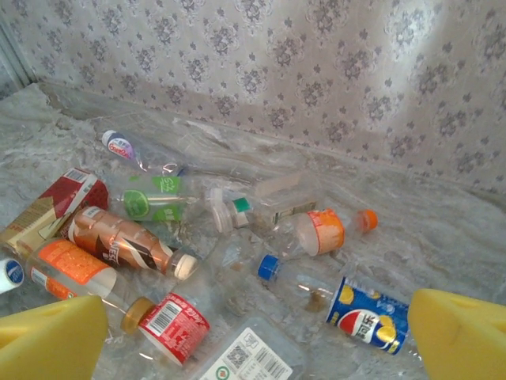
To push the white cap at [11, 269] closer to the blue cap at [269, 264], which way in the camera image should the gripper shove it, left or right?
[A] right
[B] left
A

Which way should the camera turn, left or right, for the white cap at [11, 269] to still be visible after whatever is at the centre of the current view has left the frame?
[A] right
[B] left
B

